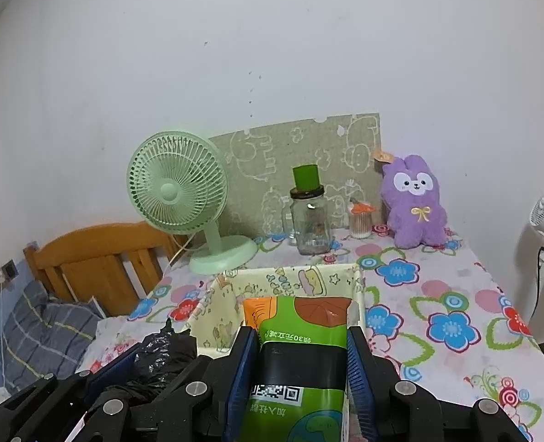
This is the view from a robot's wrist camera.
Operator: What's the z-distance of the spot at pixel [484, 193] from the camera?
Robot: 603 millimeters
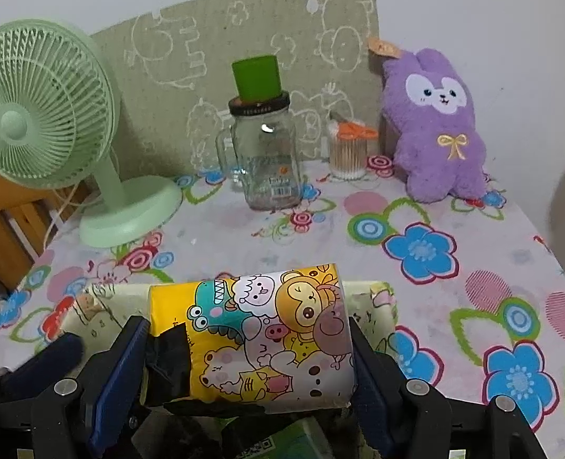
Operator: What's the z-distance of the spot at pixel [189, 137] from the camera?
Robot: 505 millimeters
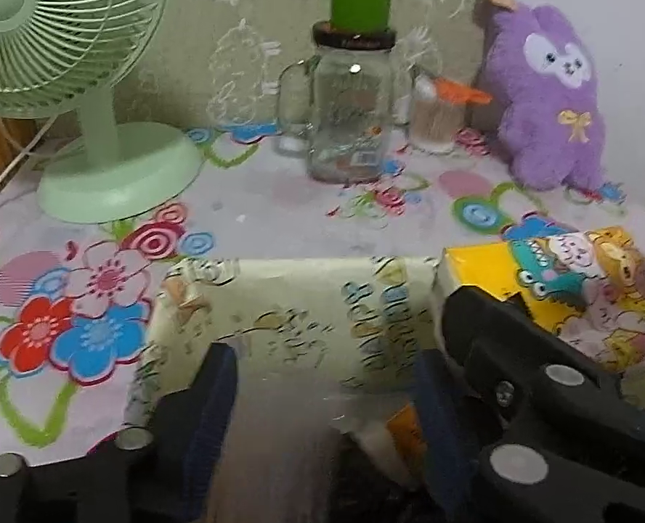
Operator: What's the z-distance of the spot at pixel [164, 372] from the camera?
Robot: 144 millimeters
